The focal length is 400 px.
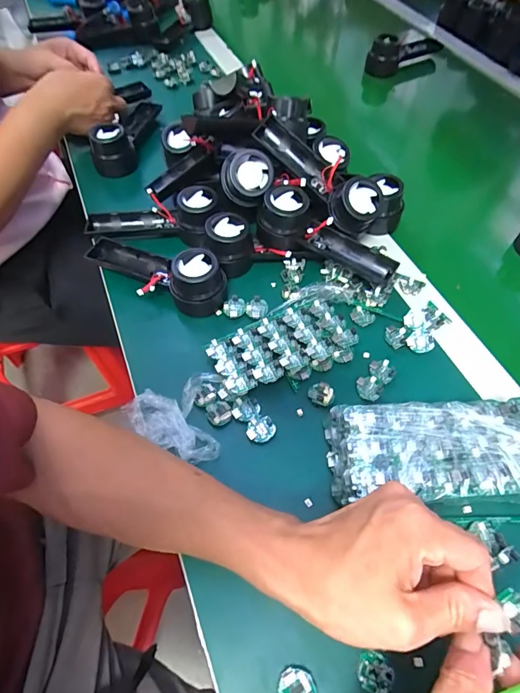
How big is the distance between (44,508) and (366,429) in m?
0.247

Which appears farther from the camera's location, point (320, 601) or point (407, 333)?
point (407, 333)

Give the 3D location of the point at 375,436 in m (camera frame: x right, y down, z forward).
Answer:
(0.090, 0.070, 0.311)

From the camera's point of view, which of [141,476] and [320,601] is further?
[141,476]

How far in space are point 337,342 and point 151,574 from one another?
642mm

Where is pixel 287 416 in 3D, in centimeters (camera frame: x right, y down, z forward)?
(2.5, 6.4, 36.6)

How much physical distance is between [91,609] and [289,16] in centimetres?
228.3

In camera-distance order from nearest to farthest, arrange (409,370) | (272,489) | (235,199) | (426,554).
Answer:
(426,554)
(272,489)
(409,370)
(235,199)

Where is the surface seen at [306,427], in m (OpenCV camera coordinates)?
(0.042, 0.073, 0.360)

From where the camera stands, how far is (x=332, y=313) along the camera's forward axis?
16.57 inches

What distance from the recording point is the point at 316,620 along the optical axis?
0.224 meters

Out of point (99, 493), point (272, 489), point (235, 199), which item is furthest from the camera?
point (235, 199)

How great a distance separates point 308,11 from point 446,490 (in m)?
2.192

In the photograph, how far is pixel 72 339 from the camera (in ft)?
2.369

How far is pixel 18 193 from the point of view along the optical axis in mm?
492

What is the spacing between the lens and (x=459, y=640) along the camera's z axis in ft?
0.748

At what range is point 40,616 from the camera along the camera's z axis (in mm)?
385

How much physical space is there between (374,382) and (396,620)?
0.205 meters

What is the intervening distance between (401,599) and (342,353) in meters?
0.223

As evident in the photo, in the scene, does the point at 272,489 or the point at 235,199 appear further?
the point at 235,199

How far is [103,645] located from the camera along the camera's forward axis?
43.1 centimetres

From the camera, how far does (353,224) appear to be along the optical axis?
44.5 centimetres

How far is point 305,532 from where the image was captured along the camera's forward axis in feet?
0.821
